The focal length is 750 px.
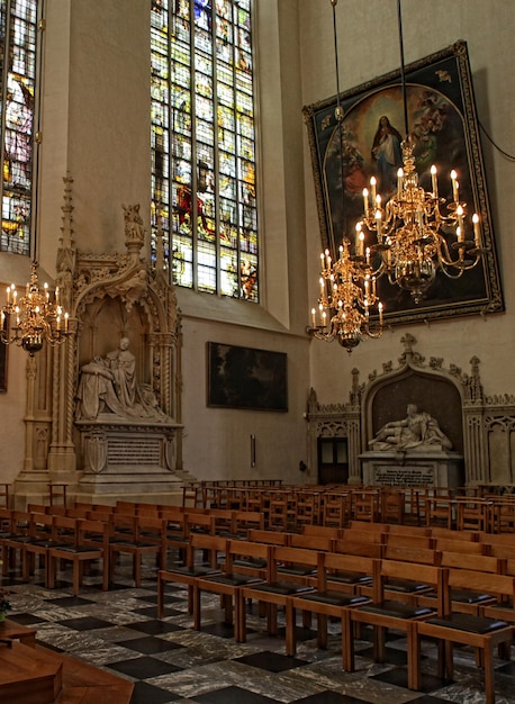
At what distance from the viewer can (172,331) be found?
1625 cm

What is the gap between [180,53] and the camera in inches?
760

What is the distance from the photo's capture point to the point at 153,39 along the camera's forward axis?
18.7 meters

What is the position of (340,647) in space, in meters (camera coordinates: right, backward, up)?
(0.61, -5.57, -2.19)

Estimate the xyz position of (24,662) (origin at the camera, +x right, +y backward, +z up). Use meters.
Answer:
(-1.03, -3.31, -1.37)

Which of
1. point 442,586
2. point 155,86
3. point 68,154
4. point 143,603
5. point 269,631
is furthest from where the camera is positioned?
point 155,86

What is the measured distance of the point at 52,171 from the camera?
15812 millimetres

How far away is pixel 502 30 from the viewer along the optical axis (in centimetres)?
1733

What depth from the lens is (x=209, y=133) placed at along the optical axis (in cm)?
1967

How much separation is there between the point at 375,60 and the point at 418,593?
1700 centimetres

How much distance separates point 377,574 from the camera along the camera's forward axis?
5.13 metres

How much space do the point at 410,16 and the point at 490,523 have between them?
1437cm

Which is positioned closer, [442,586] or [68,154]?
[442,586]

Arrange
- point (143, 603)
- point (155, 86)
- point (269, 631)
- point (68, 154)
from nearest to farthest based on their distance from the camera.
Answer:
point (269, 631)
point (143, 603)
point (68, 154)
point (155, 86)

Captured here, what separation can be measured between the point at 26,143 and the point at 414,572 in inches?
541

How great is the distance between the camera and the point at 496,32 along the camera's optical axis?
57.2 ft

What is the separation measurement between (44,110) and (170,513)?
1057cm

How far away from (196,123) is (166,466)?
29.9 feet

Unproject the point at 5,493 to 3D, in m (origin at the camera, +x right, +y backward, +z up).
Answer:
(-4.56, -13.53, -2.55)

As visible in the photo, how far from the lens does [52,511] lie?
9797mm

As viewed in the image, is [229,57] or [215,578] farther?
[229,57]

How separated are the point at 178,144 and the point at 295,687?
1614cm
